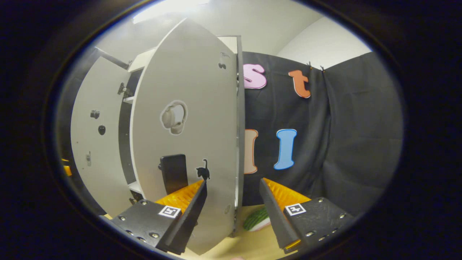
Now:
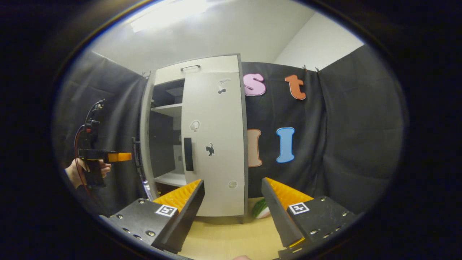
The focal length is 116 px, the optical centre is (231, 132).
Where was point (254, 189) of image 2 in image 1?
[248, 197]
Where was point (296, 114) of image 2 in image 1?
[299, 114]
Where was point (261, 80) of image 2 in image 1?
[262, 72]
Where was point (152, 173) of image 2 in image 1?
[125, 179]
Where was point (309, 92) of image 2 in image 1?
[313, 91]
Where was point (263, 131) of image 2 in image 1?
[260, 133]
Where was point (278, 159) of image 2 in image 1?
[275, 166]
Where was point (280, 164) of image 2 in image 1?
[277, 171]
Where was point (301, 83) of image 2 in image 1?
[305, 79]
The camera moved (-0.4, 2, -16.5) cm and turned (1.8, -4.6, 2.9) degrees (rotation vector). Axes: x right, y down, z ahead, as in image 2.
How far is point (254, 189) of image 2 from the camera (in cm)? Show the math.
Same point in image 1: (248, 197)
Lens distortion: too large to triangulate
Estimated depth ≈ 85.8 cm
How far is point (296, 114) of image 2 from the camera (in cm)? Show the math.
Same point in image 1: (299, 114)
Lens distortion: too large to triangulate
Estimated depth ≈ 84.9 cm
